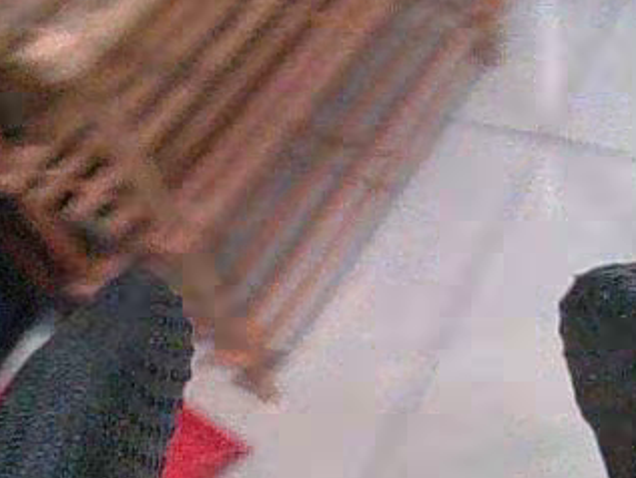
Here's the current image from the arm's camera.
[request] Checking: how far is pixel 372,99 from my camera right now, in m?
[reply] The camera is 0.941 meters from pixel 372,99.
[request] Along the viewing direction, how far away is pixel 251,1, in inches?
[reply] The camera is 31.0 inches from pixel 251,1.
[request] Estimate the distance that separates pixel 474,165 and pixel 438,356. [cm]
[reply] Best guess: 23.4 centimeters.
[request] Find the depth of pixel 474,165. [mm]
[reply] Around 891 millimeters.
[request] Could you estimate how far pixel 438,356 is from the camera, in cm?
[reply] Estimated at 76.7 centimeters.
